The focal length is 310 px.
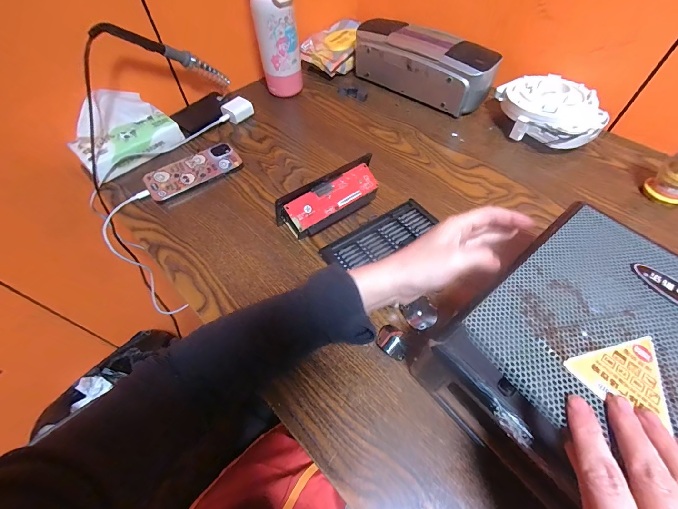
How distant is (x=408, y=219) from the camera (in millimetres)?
418

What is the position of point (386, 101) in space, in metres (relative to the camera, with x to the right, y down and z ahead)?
(0.090, -0.288, 0.583)

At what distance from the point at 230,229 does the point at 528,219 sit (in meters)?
0.352

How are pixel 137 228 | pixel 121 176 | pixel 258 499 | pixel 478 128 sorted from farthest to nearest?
pixel 478 128 → pixel 121 176 → pixel 137 228 → pixel 258 499

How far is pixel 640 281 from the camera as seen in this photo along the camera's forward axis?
10.23 inches

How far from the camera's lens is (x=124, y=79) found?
17.80 inches

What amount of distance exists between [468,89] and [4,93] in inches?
24.26

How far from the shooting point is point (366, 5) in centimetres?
69.5

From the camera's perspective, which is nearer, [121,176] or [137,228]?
[137,228]

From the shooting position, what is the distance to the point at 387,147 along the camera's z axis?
1.711ft

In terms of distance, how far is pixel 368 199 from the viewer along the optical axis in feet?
1.397

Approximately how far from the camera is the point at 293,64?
54.9cm

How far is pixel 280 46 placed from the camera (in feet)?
1.707

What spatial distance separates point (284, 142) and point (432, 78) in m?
0.279

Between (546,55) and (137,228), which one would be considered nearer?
(137,228)

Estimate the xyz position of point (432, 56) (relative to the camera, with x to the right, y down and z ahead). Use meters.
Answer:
(0.157, -0.331, 0.520)

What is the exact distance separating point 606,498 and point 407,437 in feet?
0.535

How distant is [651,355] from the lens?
0.218 m

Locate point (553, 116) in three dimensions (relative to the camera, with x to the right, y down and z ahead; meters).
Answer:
(0.326, -0.211, 0.473)

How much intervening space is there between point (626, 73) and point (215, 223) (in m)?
0.655

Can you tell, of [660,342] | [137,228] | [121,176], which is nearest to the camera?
[660,342]

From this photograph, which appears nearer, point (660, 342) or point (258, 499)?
point (660, 342)

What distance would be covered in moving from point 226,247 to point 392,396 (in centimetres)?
27.2
